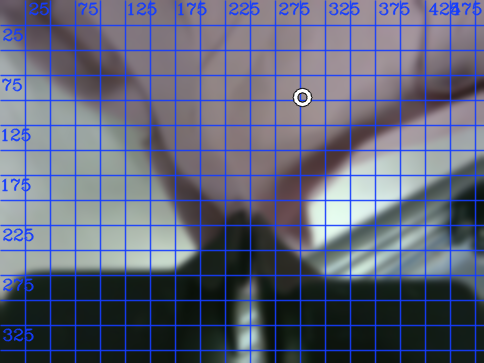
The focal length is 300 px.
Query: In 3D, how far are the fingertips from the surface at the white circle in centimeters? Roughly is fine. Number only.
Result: 9
